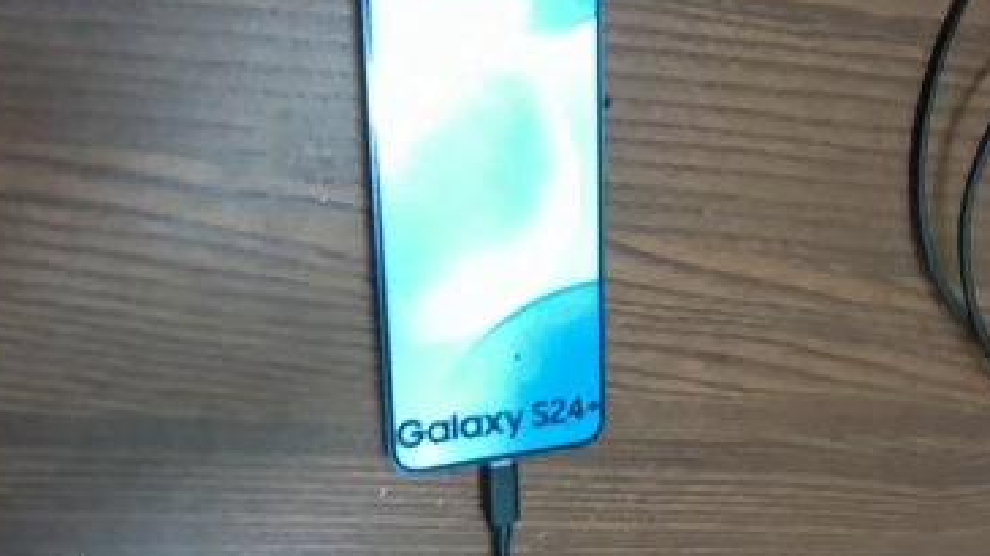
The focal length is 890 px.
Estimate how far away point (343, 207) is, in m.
0.264
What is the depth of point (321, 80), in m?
0.255
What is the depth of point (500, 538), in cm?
30.1
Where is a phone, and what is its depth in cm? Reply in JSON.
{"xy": [481, 17], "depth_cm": 26.2}
